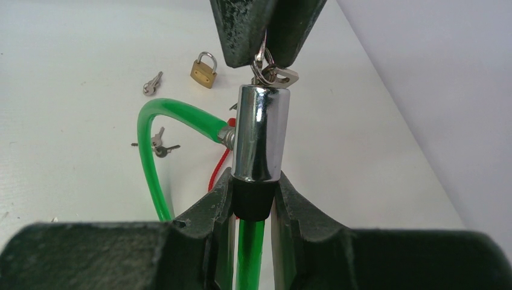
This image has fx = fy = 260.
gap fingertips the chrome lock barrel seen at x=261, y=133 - 50 millimeters
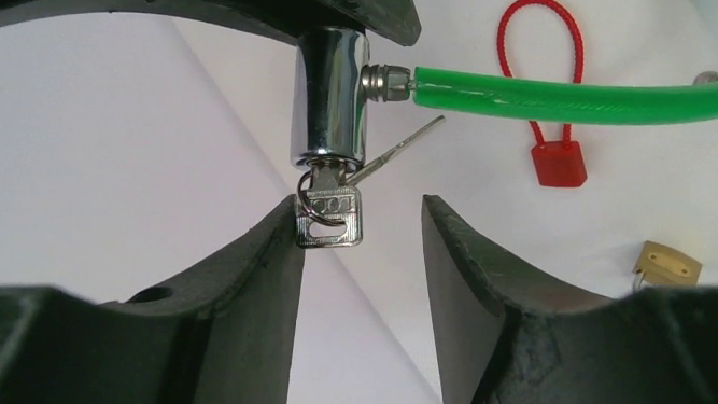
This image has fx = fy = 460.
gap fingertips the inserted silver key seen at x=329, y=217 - 25 millimeters
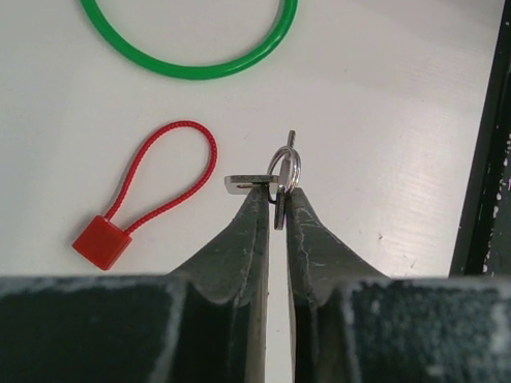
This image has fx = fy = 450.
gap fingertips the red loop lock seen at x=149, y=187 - 253 millimeters
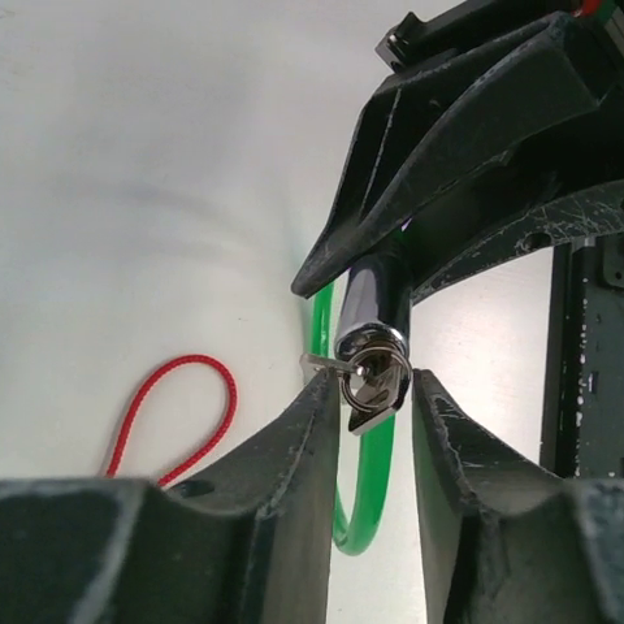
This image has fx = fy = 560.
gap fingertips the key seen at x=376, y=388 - 4 millimeters
